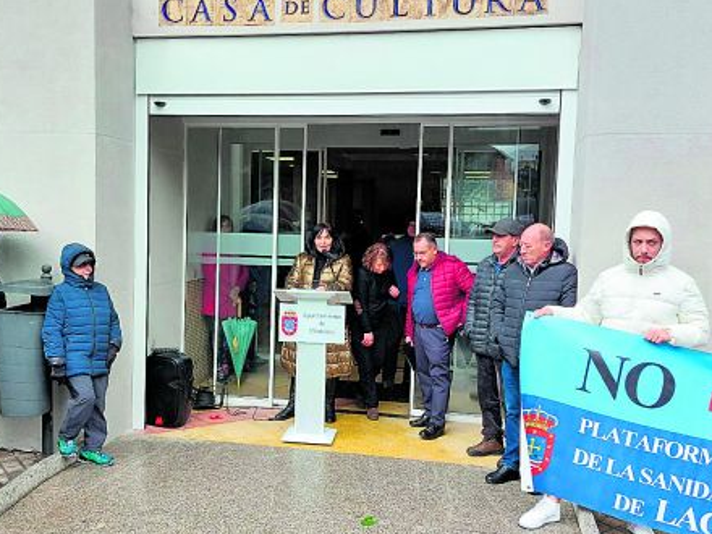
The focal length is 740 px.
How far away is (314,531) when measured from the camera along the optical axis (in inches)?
169

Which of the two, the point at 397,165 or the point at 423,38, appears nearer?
the point at 423,38

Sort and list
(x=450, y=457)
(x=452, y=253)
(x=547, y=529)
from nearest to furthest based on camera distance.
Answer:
(x=547, y=529)
(x=450, y=457)
(x=452, y=253)

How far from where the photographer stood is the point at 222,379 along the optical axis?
731 cm

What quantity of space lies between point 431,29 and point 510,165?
5.25ft

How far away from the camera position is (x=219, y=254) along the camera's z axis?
7249 mm

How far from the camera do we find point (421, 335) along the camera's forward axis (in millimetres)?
6238

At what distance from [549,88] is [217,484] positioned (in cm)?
381

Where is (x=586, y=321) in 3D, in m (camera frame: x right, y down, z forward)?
(1.39, 0.33, 4.56)

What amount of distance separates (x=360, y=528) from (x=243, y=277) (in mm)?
3425

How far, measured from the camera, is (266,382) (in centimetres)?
729

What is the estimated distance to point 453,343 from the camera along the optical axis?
21.1 feet

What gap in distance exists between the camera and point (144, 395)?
629 centimetres

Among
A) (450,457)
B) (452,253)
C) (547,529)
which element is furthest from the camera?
(452,253)

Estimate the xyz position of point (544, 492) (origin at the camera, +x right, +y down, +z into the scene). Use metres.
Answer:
(1.12, 1.35, 4.49)

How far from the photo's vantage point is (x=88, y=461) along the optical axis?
5285 mm

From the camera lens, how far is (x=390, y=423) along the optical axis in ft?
21.9

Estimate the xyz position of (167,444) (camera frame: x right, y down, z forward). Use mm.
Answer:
(-1516, 1426, 5830)

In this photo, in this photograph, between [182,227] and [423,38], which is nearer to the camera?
[423,38]

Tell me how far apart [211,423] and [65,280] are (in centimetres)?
209

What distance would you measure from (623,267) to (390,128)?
3235mm

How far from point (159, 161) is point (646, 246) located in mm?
4198
